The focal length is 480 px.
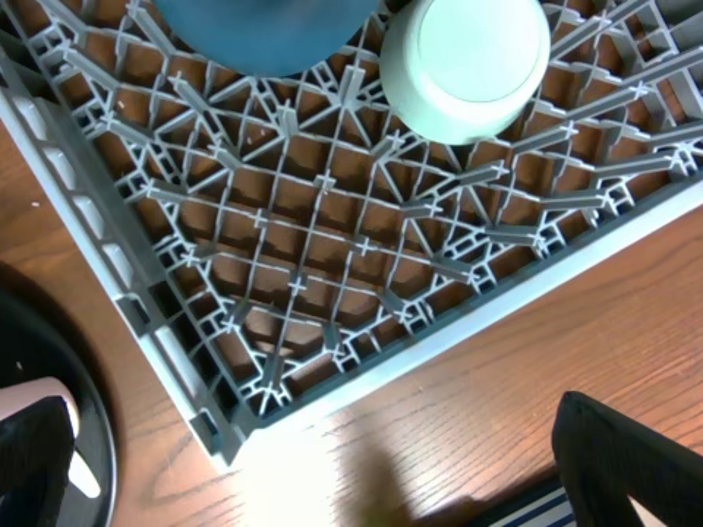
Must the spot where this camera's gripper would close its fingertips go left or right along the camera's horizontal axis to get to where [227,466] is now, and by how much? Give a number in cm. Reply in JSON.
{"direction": "left", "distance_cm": 7.8}

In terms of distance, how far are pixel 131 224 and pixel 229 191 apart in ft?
0.277

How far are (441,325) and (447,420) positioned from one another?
0.094 m

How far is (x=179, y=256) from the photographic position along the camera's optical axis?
1.276 ft

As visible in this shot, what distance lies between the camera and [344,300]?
410mm

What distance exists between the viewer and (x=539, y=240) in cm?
40.7

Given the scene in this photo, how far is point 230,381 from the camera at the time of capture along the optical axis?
0.399m

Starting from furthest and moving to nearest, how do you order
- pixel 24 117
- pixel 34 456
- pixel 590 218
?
pixel 590 218 > pixel 24 117 > pixel 34 456

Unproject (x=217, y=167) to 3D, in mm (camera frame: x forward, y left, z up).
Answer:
(390, 113, 81)

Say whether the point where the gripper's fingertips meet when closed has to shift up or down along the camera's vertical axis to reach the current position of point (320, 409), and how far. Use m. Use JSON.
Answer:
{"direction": "down", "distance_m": 0.087}

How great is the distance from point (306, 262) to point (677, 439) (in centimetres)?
37.3

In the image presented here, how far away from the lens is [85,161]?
13.97 inches

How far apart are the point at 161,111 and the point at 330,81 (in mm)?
141

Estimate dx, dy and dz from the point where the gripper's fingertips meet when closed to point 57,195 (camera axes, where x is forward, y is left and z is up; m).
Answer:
(0.199, 0.184, 0.079)

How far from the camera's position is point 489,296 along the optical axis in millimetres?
410

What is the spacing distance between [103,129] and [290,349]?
0.792 ft

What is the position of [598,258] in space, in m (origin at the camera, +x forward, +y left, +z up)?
(0.407, -0.202, 0.004)

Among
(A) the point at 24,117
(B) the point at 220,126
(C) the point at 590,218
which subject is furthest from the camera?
(C) the point at 590,218

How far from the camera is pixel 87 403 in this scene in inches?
15.57

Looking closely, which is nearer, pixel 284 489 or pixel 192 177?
pixel 192 177

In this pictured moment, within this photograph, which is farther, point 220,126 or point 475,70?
point 220,126

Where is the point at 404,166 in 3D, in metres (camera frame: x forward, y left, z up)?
(0.400, -0.044, 0.081)

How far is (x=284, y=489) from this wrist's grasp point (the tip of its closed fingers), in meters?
0.376

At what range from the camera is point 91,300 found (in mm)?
396

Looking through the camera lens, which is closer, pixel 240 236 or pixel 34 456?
pixel 34 456

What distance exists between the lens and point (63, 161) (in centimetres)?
32.2

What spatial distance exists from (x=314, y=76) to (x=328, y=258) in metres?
0.149
